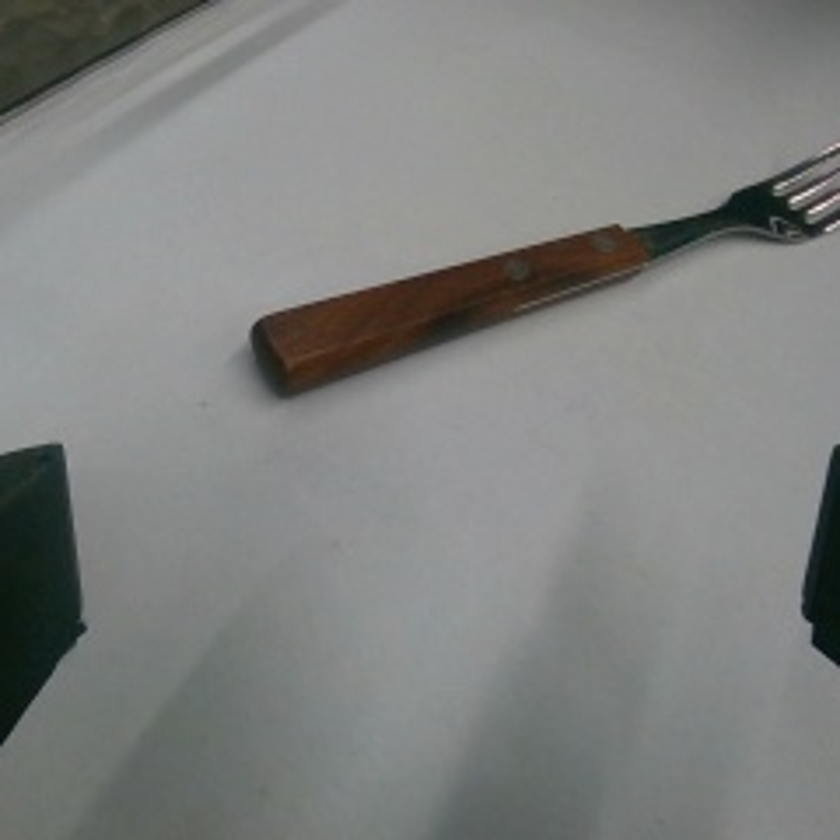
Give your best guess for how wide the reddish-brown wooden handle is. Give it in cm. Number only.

1.5

